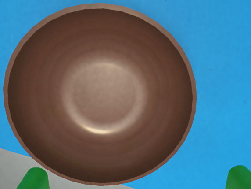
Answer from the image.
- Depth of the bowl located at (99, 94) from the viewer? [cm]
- About 17.1 centimeters.
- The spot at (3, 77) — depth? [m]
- 0.168 meters or so.
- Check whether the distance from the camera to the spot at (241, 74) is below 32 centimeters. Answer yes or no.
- yes
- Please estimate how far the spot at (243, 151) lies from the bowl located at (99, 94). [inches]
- It comes to 6.1 inches.
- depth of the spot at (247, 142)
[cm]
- 19.6 centimeters, roughly.
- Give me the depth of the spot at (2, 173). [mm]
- I'd say 197 millimeters.
